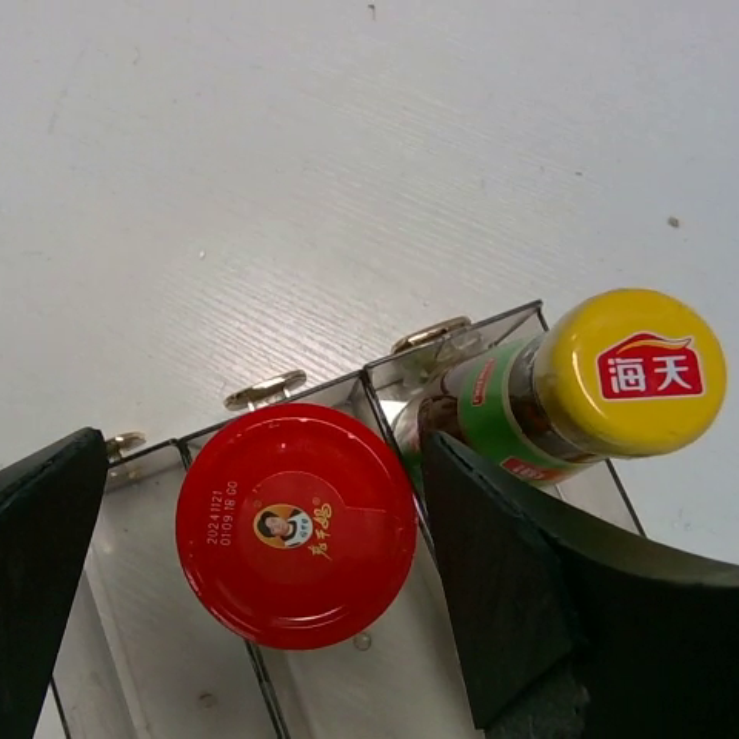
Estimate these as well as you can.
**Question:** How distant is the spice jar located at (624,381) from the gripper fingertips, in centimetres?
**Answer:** 8.0 centimetres.

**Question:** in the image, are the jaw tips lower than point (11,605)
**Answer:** No.

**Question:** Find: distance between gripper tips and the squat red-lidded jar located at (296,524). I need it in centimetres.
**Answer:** 2.7 centimetres.

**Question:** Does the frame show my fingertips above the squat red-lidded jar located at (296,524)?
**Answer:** Yes.

